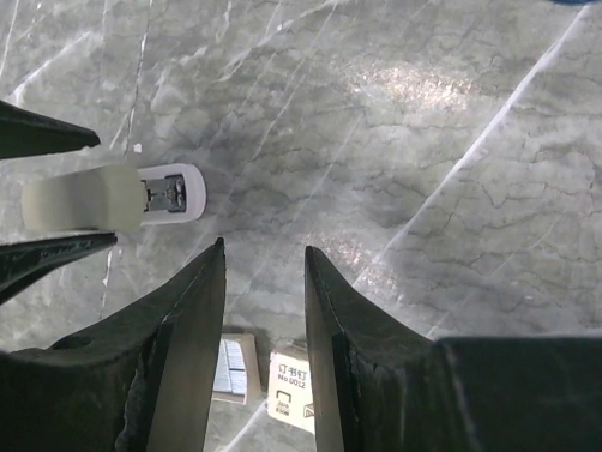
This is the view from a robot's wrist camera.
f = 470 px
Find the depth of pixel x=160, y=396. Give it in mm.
The camera is 77 mm from pixel x=160, y=396.
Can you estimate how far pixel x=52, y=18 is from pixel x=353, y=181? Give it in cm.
Best guess: 22.5 cm.
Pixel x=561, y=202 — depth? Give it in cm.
It's 16.1 cm away.
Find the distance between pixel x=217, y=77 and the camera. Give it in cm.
Its depth is about 22.4 cm.
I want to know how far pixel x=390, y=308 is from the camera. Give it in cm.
19.5 cm, roughly.
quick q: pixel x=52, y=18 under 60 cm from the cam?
yep
